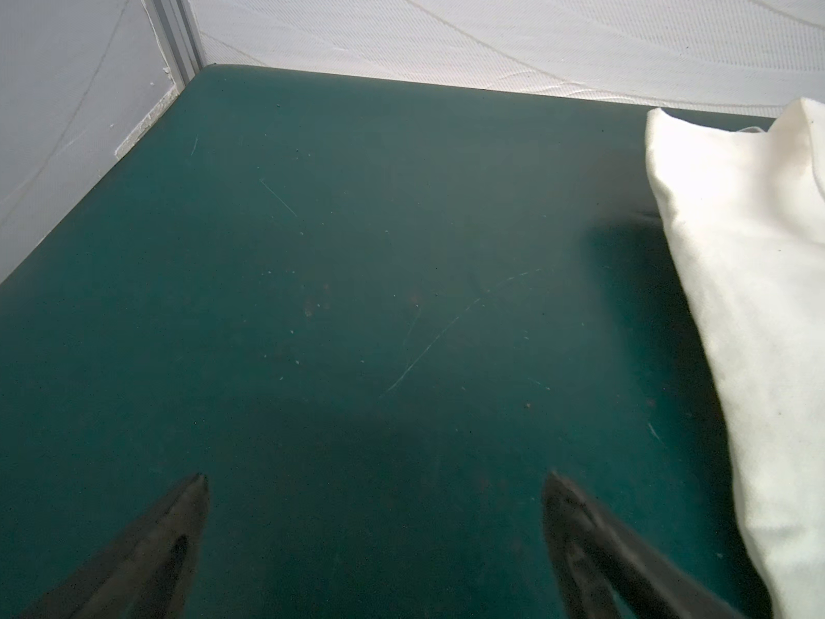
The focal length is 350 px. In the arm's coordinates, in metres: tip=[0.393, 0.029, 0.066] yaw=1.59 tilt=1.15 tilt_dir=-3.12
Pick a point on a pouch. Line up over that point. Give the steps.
Pouch: at (769, 321)
Where the gripper would land: (377, 529)
Offset right in the picture ≈ 0.172 m
Offset up in the picture ≈ 0.069 m
Picture right, in the arm's axes = (cos(yaw), sin(yaw)) = (cos(1.59), sin(1.59)) = (-0.019, 1.000)
Picture up, in the arm's axes = (-sin(yaw), cos(yaw)) = (-1.000, -0.019)
Move = offset right × picture right + offset up × picture up = 0.172 × (-0.019, 1.000) + 0.069 × (-1.000, -0.019) = (-0.072, 0.171) m
Target = tip + move = (0.393, 0.029) + (-0.072, 0.171) = (0.321, 0.200) m
Distance to move = √((-0.072)² + 0.171²) = 0.186 m
Already lined up (within 0.02 m)? 0.186 ≥ 0.02, so no
